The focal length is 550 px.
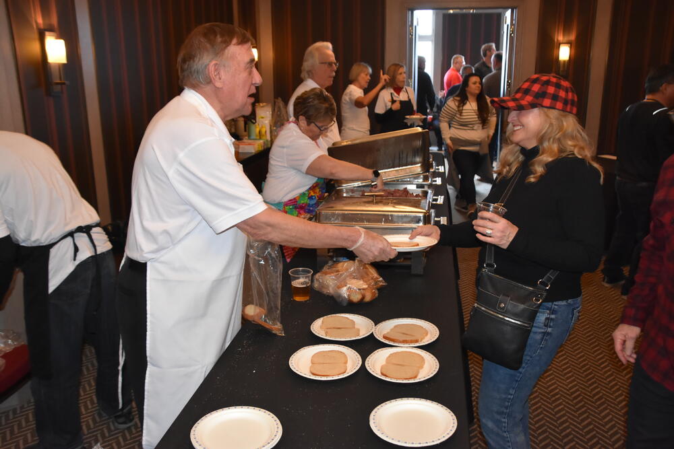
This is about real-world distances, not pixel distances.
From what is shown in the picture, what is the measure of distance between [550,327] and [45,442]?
1862 millimetres

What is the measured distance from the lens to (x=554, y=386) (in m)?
2.73

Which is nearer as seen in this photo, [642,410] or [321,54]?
[642,410]

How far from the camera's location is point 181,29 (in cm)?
524

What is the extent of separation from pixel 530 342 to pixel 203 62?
121 centimetres

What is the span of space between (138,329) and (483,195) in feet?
19.5

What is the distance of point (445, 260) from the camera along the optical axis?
2.19 metres

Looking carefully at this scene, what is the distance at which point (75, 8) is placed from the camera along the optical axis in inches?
140

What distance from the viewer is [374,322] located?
1.64 meters

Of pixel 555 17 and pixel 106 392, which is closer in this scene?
pixel 106 392

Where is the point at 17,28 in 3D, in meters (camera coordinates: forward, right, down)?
(3.03, -1.75, -1.08)

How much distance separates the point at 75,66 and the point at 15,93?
60 cm

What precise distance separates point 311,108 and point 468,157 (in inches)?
138

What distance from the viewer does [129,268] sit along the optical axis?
157 centimetres

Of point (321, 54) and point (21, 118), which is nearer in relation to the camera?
point (21, 118)

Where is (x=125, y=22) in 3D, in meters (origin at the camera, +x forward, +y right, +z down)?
(4.14, -1.59, -1.52)

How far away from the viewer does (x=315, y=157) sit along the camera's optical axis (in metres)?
2.67

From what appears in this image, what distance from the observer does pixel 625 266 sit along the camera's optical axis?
4477 mm

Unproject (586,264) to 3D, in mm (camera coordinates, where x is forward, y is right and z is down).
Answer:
(1462, 661, 107)

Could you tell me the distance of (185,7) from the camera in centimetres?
534

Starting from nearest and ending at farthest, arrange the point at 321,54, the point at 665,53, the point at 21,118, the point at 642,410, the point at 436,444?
the point at 436,444 → the point at 642,410 → the point at 21,118 → the point at 321,54 → the point at 665,53

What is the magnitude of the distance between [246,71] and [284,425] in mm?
930

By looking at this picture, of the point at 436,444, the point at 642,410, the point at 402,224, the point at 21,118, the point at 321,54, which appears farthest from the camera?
the point at 321,54
